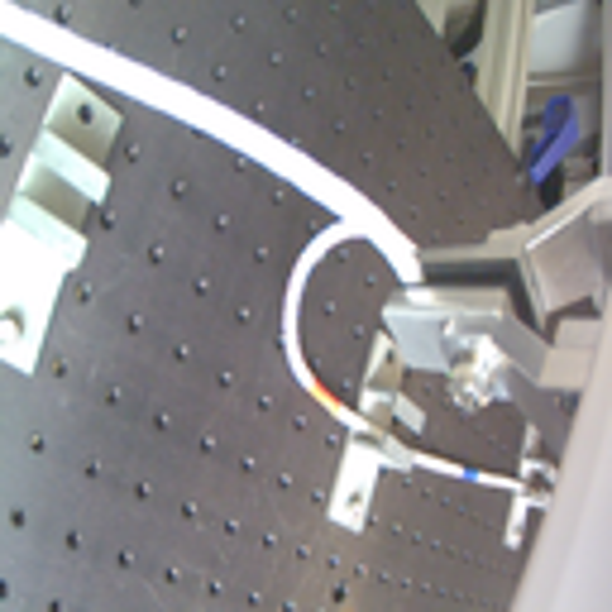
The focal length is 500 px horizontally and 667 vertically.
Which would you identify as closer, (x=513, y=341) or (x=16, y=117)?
(x=513, y=341)

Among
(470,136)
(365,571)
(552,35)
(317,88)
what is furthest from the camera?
(552,35)

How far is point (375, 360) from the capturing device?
0.297 metres

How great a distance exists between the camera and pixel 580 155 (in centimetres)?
125.6

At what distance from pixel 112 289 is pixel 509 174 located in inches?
13.71

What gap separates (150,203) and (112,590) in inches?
5.11

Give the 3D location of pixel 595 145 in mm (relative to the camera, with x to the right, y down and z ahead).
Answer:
(807, -328, 1204)

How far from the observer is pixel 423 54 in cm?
33.5

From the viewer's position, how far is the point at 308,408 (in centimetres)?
26.8

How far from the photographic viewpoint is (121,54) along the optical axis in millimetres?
201

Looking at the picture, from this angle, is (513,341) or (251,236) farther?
(251,236)

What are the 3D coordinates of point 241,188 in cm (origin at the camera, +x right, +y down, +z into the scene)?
(-2.9, -4.2, 24.1)

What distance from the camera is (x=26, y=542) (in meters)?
0.176

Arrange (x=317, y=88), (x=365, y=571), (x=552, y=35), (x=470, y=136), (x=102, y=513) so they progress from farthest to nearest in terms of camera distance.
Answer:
1. (x=552, y=35)
2. (x=470, y=136)
3. (x=365, y=571)
4. (x=317, y=88)
5. (x=102, y=513)

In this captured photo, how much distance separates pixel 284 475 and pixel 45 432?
124mm

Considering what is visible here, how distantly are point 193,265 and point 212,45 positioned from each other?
0.082 meters

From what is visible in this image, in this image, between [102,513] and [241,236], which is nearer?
[102,513]

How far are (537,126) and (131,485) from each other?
1.581ft

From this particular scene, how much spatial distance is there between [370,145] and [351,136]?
17 millimetres

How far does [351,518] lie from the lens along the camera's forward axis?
0.931 feet

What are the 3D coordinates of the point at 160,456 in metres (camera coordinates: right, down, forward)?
(-0.063, 0.051, 0.214)

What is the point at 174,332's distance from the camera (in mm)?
219

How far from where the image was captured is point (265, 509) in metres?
0.250
